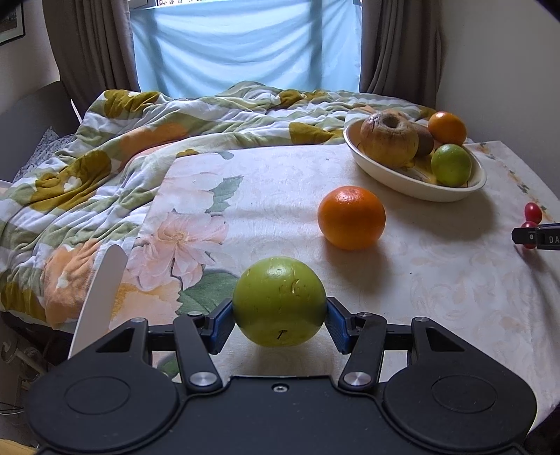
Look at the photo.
Input: I'm wondering whether the small green fruit at (279, 296) is less wide than 3 cm. True or false?
Output: false
Input: Would a ruler show the tangerine at (350, 214) as wider than 10 cm? True or false?
Output: false
Input: Give me the range from the camera to the kiwi.
Output: 29.0 cm
Input: If you measured straight from the small green fruit at (279, 296) to the tangerine at (350, 214) with a ruler, what would you get?
Output: 9.9 cm
Input: what depth is the tangerine at (350, 214) at
Output: 18.8 cm
Input: I want to know how far the blanket at (86, 201) is from the camera.
Output: 61.0 cm
